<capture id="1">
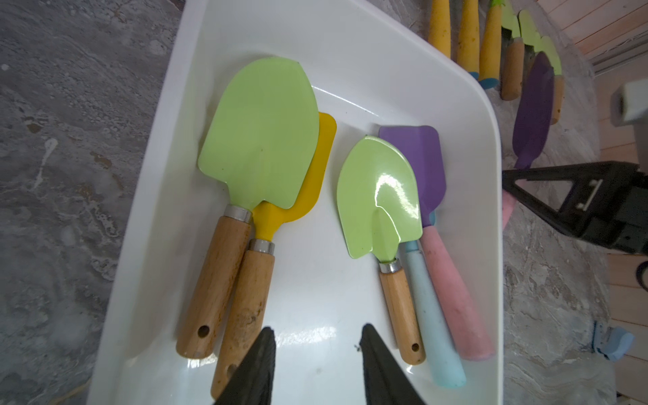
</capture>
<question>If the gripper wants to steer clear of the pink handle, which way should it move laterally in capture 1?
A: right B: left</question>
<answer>B: left</answer>
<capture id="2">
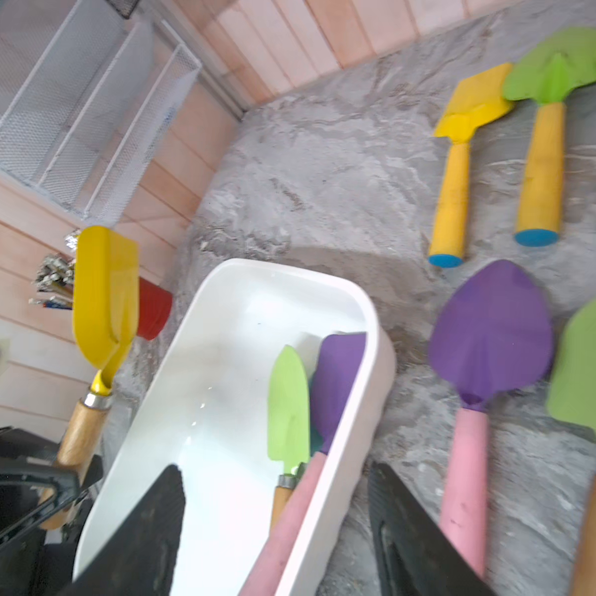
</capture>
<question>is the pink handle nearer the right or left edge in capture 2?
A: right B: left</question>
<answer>A: right</answer>
